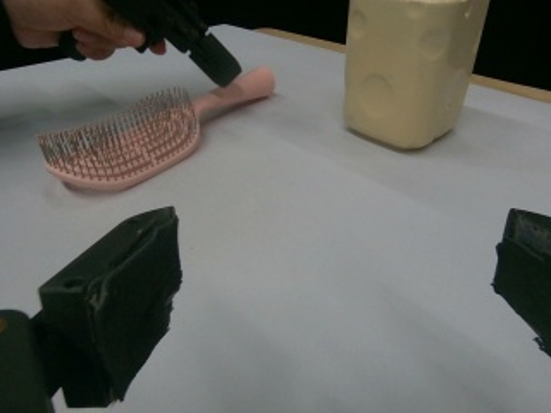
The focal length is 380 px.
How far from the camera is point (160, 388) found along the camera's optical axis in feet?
0.513

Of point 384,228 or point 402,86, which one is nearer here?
point 384,228

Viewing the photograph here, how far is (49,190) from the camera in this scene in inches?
10.95

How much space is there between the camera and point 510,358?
6.07 inches

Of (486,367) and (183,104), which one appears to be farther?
(183,104)

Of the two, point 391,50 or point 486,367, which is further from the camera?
point 391,50

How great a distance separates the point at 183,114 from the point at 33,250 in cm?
15.5

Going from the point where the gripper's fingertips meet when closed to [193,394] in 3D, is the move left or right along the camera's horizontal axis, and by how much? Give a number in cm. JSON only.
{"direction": "left", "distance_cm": 4.9}

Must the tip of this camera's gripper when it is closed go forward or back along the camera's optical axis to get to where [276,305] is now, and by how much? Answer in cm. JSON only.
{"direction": "forward", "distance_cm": 7.4}

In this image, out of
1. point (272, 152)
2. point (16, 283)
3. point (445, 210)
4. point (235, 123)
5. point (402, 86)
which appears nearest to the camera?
point (16, 283)

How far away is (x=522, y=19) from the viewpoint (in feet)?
4.334

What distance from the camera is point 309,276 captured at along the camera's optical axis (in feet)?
0.652

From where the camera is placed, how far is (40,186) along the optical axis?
0.281 m

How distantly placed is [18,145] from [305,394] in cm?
32.5

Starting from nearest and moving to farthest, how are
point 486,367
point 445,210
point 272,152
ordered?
1. point 486,367
2. point 445,210
3. point 272,152

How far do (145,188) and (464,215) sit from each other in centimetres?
21.7

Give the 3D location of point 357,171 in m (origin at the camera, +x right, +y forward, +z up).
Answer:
(0.061, 0.277, 0.026)

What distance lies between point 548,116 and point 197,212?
33.6 cm

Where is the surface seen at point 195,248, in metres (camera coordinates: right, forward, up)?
(-0.046, 0.221, -0.024)

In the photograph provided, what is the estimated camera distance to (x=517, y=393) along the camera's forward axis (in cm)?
14.3

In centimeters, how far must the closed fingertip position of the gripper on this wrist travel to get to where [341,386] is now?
7.8

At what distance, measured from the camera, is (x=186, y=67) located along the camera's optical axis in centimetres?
48.4

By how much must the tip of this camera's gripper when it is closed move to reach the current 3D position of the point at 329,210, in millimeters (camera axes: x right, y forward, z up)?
(19, 130, 4)

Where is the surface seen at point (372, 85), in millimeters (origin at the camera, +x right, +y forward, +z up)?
(74, 279, 92)

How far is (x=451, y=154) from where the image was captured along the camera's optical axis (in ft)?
0.953

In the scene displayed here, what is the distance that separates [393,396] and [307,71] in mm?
397

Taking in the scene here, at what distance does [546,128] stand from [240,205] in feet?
0.928
